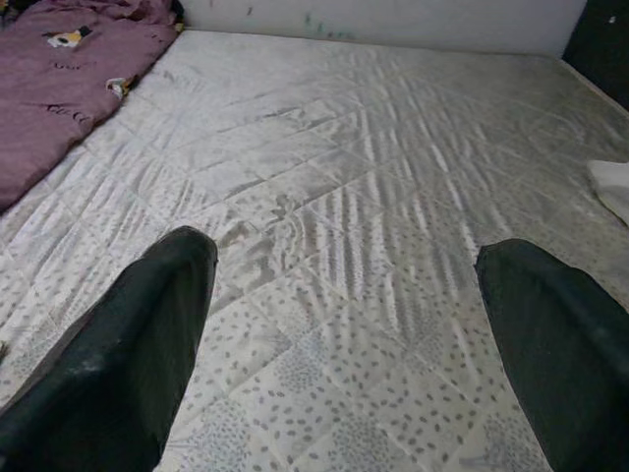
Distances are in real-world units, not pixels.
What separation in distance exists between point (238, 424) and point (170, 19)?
1.181 meters

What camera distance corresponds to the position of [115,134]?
0.801m

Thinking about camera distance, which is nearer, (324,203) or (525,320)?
(525,320)

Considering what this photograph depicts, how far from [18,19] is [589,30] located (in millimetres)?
1665

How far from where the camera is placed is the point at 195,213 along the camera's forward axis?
2.114ft

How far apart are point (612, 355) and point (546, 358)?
1.5 cm

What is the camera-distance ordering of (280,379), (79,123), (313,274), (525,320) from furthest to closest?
(79,123)
(313,274)
(280,379)
(525,320)

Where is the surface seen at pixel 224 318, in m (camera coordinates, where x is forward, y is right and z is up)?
(0.506, -0.114, -0.110)

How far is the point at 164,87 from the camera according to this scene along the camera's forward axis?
0.970 meters

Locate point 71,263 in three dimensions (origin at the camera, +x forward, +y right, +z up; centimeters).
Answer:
(55.5, -33.8, -4.4)

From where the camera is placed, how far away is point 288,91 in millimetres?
997

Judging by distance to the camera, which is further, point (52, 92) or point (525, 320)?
point (52, 92)

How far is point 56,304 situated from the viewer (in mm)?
506

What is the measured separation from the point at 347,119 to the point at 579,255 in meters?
0.531

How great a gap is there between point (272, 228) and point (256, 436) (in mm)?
310

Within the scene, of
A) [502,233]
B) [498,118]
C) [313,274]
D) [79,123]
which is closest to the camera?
[313,274]

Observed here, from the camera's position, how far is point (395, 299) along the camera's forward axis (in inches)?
21.46

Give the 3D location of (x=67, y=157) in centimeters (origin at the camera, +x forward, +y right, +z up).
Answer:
(73.4, -45.5, 13.5)

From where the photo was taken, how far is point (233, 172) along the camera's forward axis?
732 mm

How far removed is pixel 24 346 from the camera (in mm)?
463

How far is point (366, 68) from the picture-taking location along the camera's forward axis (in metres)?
1.151

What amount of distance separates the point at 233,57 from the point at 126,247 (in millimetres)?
757

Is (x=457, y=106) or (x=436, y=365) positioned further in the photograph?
(x=457, y=106)
